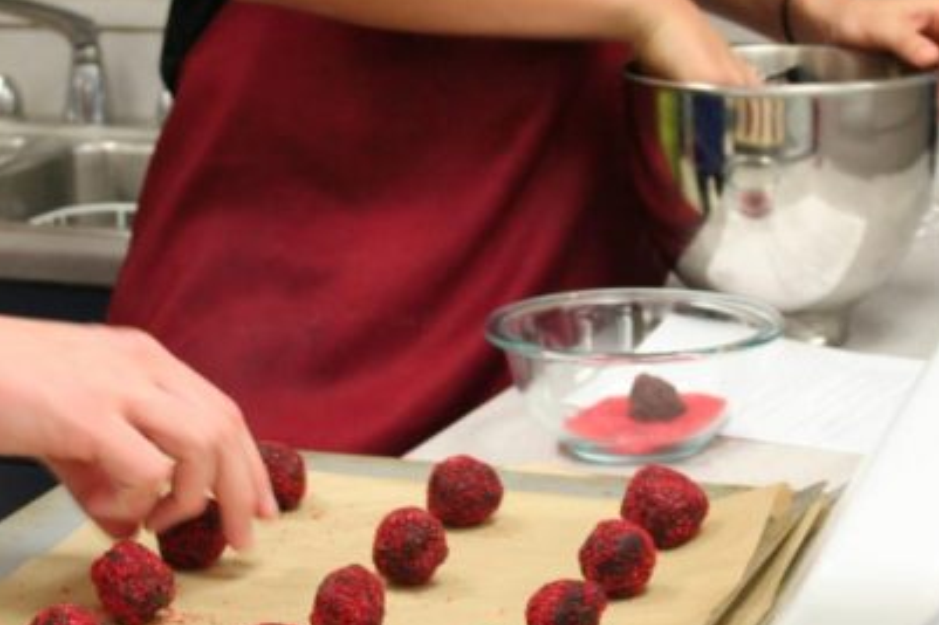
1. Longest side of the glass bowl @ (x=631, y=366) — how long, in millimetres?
165 millimetres.
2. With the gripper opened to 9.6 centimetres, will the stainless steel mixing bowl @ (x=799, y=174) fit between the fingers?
No.
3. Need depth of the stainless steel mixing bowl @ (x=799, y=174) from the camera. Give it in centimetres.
228 centimetres.
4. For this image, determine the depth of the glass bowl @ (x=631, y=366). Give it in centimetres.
211 centimetres.
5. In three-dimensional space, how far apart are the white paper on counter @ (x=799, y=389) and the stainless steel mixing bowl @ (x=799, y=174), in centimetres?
16 centimetres.
